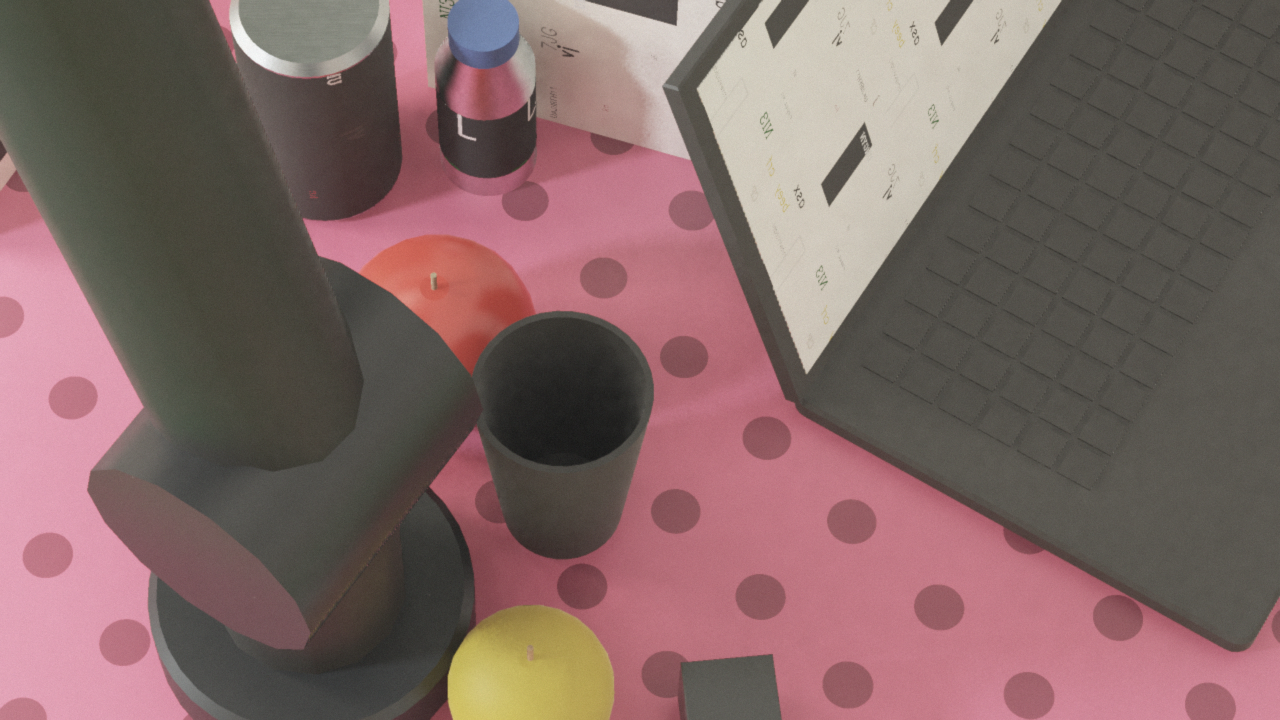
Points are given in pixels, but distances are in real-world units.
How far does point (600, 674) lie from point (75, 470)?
0.253 metres

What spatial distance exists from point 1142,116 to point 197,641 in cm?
48.4

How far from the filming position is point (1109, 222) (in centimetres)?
136.3

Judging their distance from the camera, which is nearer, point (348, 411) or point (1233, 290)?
point (348, 411)

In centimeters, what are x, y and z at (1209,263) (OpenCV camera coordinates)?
(24.9, -4.2, 135.3)

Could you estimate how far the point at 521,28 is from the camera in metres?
1.338

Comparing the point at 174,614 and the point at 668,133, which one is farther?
the point at 668,133

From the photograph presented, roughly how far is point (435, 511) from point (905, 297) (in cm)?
23.1

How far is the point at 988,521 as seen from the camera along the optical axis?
1.305 metres

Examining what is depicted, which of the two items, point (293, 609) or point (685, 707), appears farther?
point (685, 707)

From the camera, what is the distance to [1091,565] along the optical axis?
4.216 ft

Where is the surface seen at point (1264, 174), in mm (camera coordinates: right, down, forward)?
(277, -82, 1375)

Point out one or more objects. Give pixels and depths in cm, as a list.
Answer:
- bottle (486, 99): 131.1 cm
- laptop (1023, 263): 135.1 cm

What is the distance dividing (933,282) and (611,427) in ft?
0.545

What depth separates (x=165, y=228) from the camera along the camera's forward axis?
0.977 m

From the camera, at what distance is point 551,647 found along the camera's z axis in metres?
1.208

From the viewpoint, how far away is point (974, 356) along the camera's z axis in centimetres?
132.8

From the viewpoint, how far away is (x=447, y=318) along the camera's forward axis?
4.134ft
